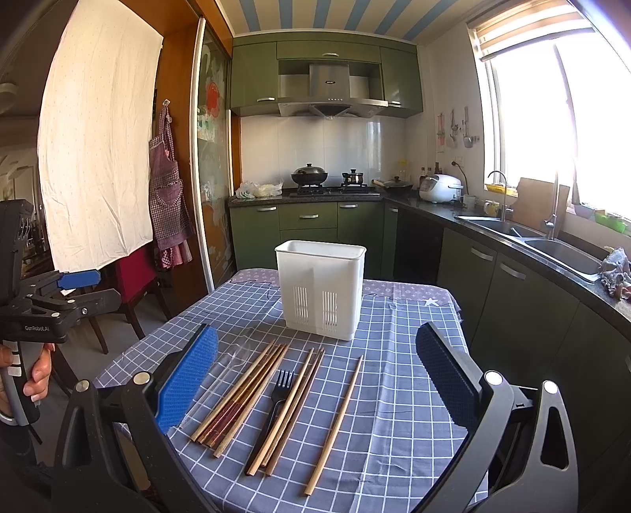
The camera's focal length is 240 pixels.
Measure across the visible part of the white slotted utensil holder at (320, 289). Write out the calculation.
Actual span ≈ 16.1 cm
Opposite edges: (313, 333), (321, 242)
Span in the image = √((321 - 313)² + (333 - 242)²) = 91 px
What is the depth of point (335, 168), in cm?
226.6
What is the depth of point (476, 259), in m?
0.82
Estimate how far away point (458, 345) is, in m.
0.35
